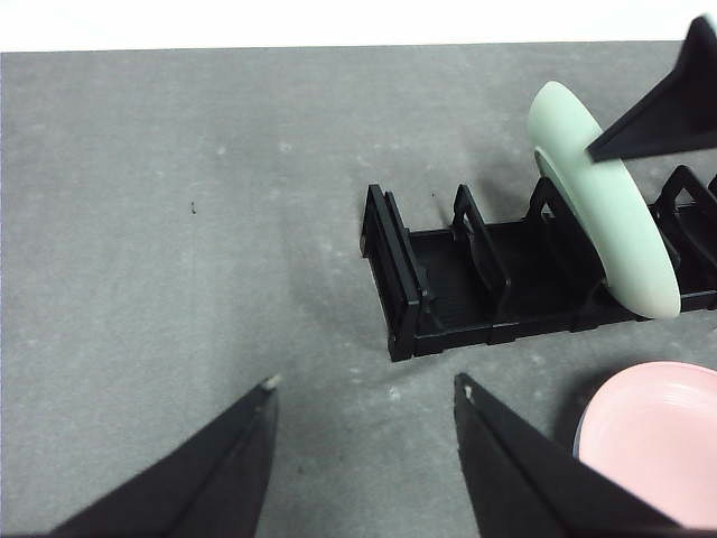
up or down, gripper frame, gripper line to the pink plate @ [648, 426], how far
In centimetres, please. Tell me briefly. It's 17.3 cm down.
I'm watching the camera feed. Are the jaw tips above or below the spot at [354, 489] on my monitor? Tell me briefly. The jaw tips appear above the spot at [354, 489] in the picture.
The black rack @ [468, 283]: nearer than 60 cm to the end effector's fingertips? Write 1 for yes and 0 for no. 1
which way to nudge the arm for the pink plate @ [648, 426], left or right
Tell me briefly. It's right for the pink plate @ [648, 426].
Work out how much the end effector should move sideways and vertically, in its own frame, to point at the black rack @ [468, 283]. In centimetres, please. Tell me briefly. Shift 8.9 cm right and 9.8 cm down.
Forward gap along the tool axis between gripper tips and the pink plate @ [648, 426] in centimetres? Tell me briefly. Close to 21.2 cm.
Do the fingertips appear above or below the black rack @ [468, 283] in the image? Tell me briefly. The fingertips appear below the black rack @ [468, 283] in the image.
